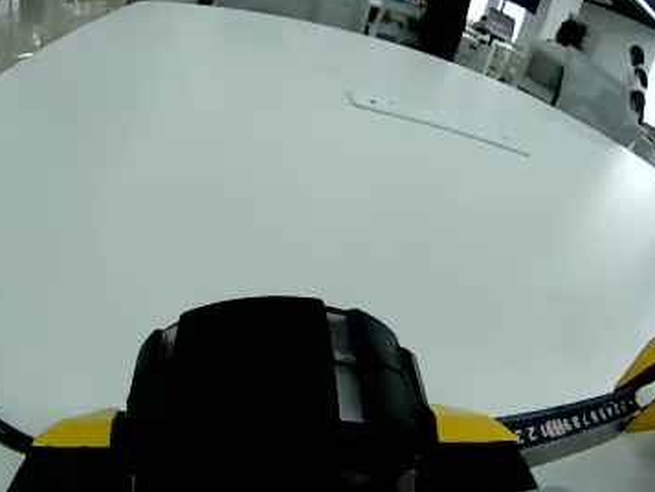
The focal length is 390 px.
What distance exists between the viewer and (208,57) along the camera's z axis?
448 mm

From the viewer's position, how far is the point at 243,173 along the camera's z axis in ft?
0.89

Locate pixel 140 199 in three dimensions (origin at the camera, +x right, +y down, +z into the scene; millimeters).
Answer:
(-118, -29, 224)

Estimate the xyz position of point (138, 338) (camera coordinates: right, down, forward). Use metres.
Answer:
(-0.085, 0.043, 0.158)

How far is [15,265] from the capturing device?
15.9 cm

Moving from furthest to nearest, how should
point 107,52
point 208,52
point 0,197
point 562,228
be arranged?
point 208,52 > point 107,52 > point 562,228 > point 0,197

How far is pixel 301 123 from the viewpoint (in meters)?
0.36

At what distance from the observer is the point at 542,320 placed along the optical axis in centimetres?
23.9

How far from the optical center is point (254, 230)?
0.759ft

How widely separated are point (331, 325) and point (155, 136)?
0.26 metres

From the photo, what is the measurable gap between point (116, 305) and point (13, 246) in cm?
7.9

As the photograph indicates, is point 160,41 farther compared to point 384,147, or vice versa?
point 160,41

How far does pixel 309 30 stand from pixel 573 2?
6823mm

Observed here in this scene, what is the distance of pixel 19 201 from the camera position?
0.626 ft

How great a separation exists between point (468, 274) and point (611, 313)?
0.16m

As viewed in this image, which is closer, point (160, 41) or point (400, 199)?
point (400, 199)

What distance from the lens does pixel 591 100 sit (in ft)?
4.84

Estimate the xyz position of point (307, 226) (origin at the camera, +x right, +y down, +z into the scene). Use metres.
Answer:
(-0.013, -0.012, 0.246)

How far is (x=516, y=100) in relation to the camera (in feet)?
2.49

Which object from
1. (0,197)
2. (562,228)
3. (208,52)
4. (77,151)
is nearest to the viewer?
(0,197)

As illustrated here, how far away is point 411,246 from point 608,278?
0.739 feet

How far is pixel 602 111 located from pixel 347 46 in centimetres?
158.2

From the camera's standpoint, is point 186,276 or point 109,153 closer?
point 186,276
